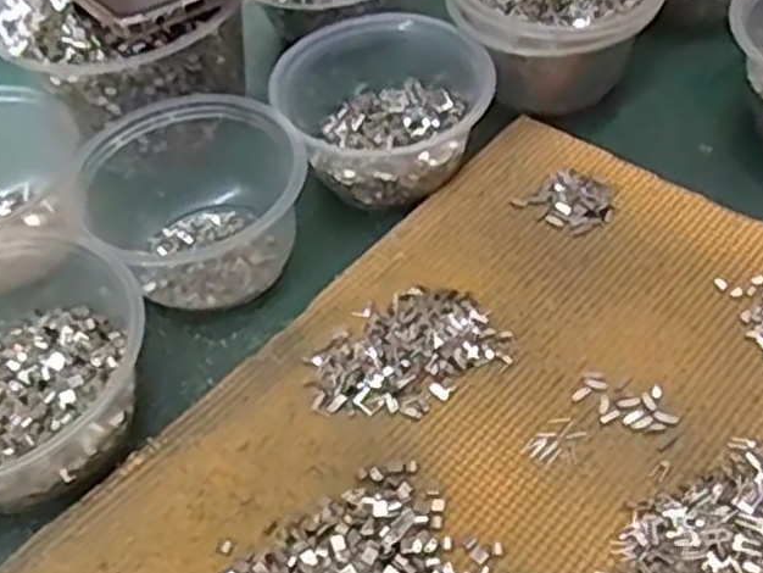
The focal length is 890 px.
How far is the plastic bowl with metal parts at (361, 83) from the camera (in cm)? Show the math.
Edge pixels: (268, 96), (494, 96)
Real span ≈ 12.2 cm
Apparent span = 494 - 268 = 226 px
Distance from the camera = focal length * real span / apparent span = 890 * 12.2 / 226 = 48.0 cm
